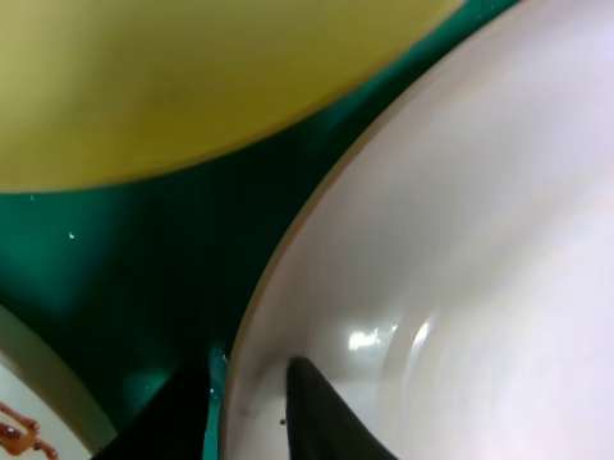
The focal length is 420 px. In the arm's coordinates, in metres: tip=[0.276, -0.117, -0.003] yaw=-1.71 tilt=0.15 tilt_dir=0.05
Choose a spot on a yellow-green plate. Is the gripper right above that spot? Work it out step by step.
Yellow-green plate: pixel (156, 77)
Spot straight below the gripper: (243, 377)
Offset right in the image ≈ -0.017 m
Offset up in the image ≈ 0.064 m
Image right, in the arm's axes = (cos(yaw), sin(yaw)) = (cos(-1.71), sin(-1.71)) = (-0.139, -0.990)
Image up, in the arm's axes = (-sin(yaw), cos(yaw)) = (0.990, -0.139)
Move = offset right * image right + offset up * image up = -0.017 * (-0.139, -0.990) + 0.064 * (0.990, -0.139) = (0.066, 0.008) m
New position = tip + move = (0.276, -0.117) + (0.066, 0.008) = (0.342, -0.109) m
Distance to move = sqrt(0.066^2 + 0.008^2) = 0.066 m
Lined up (within 0.02 m)? 0.066 >= 0.02, so no
